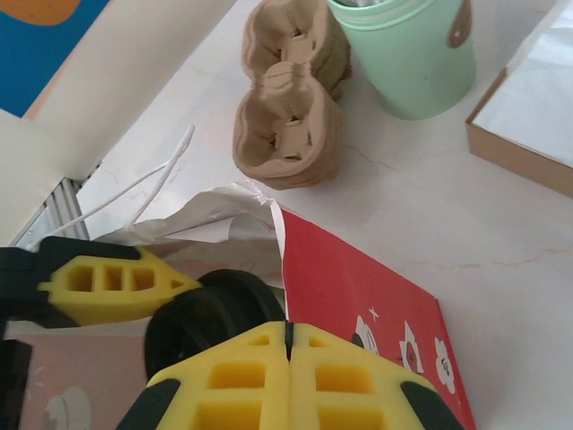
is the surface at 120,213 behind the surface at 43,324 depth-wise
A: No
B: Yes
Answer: B: Yes
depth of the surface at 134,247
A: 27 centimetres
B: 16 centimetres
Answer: B: 16 centimetres
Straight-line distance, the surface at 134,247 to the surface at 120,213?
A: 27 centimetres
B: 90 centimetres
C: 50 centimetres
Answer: C: 50 centimetres
